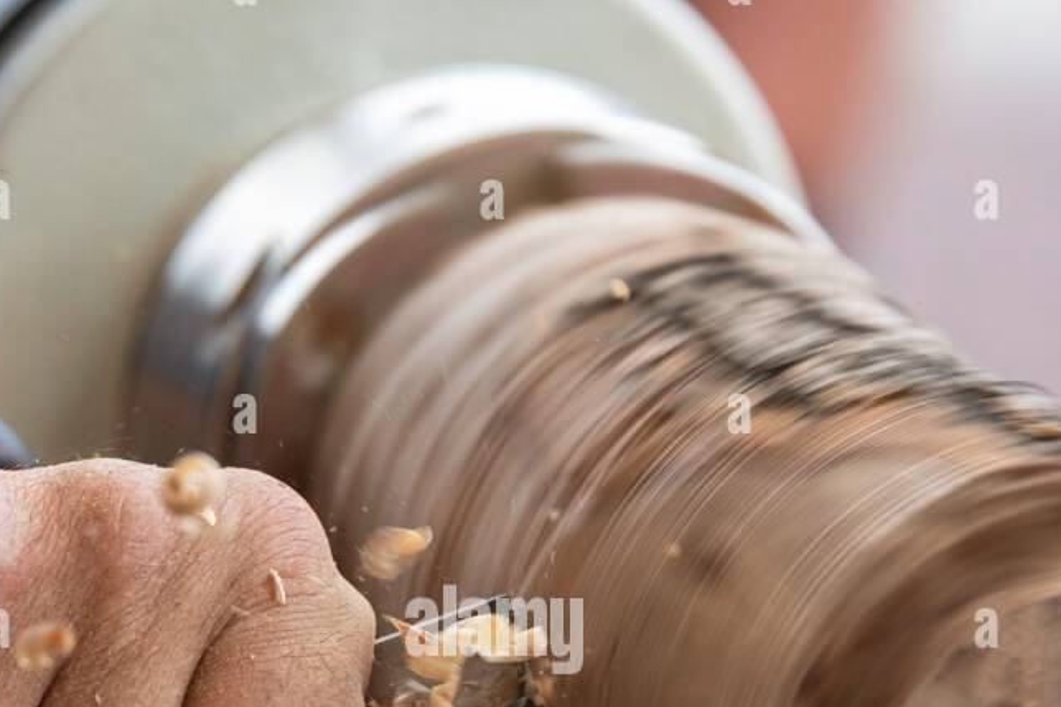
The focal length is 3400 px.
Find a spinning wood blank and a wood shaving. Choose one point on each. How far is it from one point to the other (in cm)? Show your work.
Spinning wood blank: at (813, 630), depth: about 42.4 cm
Wood shaving: at (467, 645), depth: about 44.0 cm
Gap across the image: about 4.3 cm
Depth gap = 44.0 - 42.4 = 1.6 cm
Total distance = sqrt(gap across the image^2 + depth gap^2) = sqrt(4.3^2 + 1.6^2) = 4.6 cm
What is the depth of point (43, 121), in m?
0.541
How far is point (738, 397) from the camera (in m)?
0.463
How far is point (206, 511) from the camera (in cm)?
43.6
